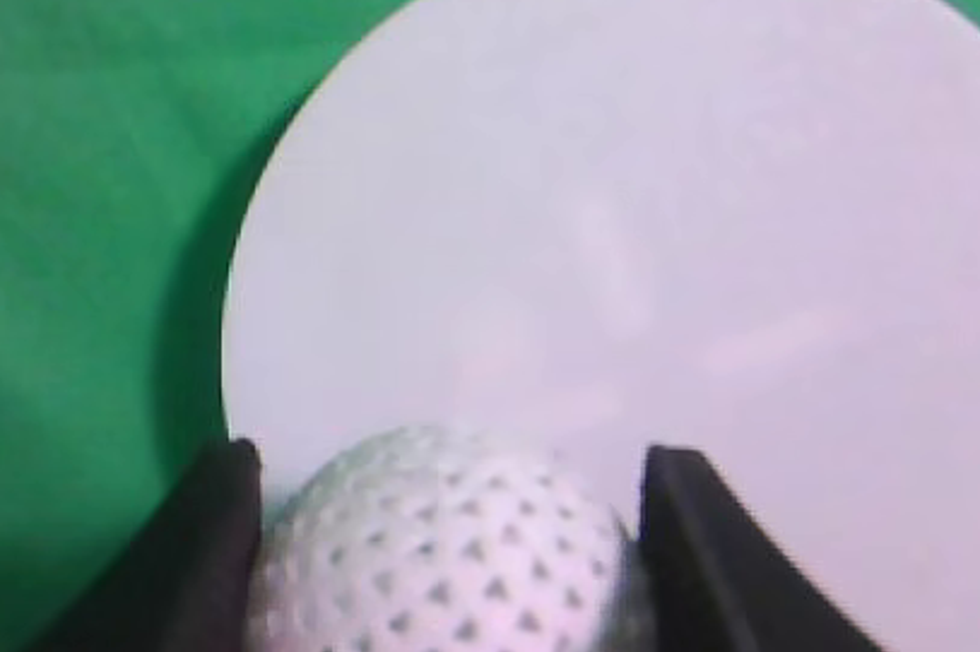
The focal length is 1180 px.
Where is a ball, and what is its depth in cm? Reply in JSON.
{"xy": [451, 614], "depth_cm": 9.4}
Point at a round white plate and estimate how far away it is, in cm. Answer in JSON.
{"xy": [704, 186], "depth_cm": 15.8}
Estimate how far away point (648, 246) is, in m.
0.16
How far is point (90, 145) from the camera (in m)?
0.19
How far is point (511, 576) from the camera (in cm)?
9.5
